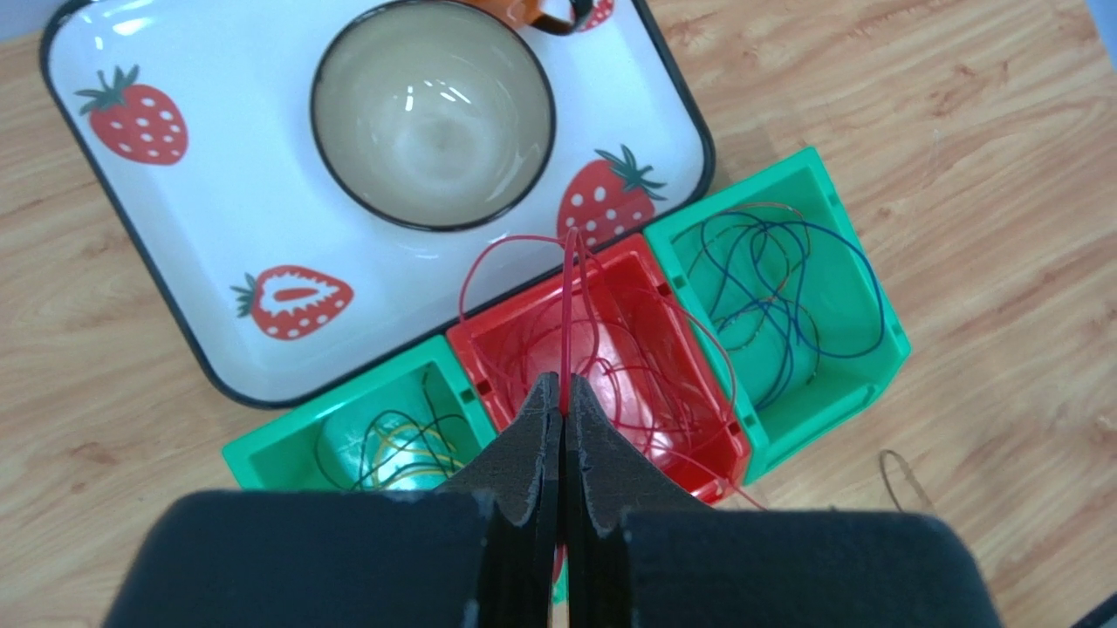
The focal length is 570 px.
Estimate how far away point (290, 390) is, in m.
0.343
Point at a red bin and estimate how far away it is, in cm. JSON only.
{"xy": [708, 433], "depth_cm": 34.4}
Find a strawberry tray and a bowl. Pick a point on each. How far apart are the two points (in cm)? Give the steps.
Strawberry tray: pixel (145, 209), depth ≈ 33.0 cm
Bowl: pixel (433, 116), depth ≈ 35.5 cm
Difference across the image ≈ 17.6 cm
Depth difference = 35.5 - 33.0 = 2.5 cm
Distance = √(difference across the image² + depth difference²) = √(17.6² + 2.5²) = 17.8 cm
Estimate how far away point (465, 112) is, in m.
0.358
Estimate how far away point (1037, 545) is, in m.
0.450
